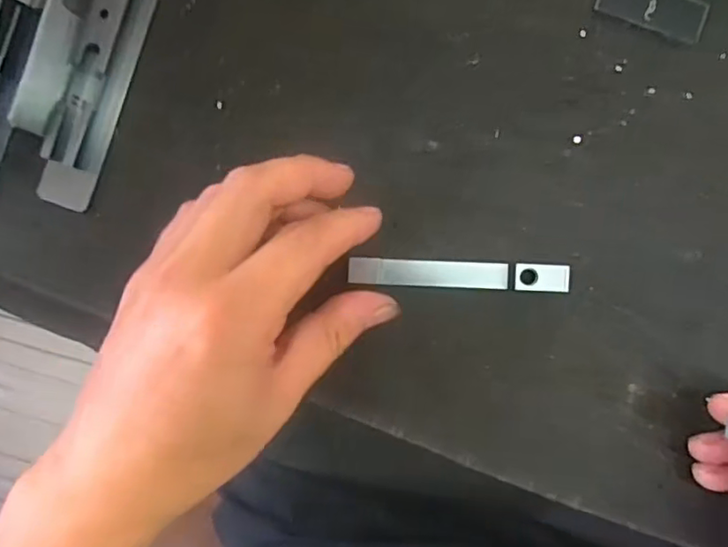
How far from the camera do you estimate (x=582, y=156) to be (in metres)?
0.270

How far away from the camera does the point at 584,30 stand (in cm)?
27.0

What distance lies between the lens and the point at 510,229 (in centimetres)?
27.3

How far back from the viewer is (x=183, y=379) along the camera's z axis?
7.83 inches

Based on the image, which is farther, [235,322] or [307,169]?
[307,169]

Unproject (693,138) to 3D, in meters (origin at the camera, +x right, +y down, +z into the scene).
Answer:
(0.156, -0.064, 0.268)

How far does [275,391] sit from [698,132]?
0.741ft

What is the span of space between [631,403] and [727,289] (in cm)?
7.1

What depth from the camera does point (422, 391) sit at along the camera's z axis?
27.3cm

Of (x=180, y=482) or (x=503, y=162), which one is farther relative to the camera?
(x=503, y=162)

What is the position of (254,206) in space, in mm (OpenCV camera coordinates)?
(-41, -25, 225)

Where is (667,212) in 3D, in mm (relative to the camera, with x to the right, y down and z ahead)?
(144, -29, 269)

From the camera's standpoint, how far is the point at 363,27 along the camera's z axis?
0.903ft

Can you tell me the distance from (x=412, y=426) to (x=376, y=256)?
0.082m

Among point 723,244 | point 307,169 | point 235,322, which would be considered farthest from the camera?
point 723,244

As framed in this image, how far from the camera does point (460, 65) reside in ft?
0.896

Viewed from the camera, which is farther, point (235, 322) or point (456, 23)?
point (456, 23)

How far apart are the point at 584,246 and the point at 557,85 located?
76 mm

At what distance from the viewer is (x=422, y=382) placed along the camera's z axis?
0.272m

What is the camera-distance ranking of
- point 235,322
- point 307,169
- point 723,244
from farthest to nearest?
point 723,244, point 307,169, point 235,322

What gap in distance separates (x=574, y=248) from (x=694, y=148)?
0.242 feet

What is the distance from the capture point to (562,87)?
27.0 cm

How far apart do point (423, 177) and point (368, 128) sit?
3.4 cm
